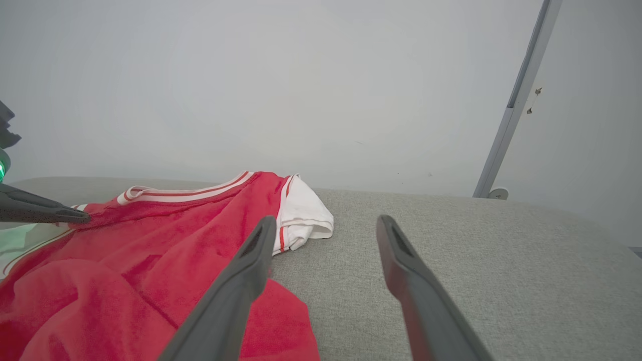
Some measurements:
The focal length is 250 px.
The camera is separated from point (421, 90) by 432 mm.
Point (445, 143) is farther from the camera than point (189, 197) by 136 mm.
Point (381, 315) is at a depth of 212 mm.
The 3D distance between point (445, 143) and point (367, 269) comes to 337 mm.
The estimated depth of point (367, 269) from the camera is 251 mm.
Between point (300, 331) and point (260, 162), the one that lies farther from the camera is point (260, 162).
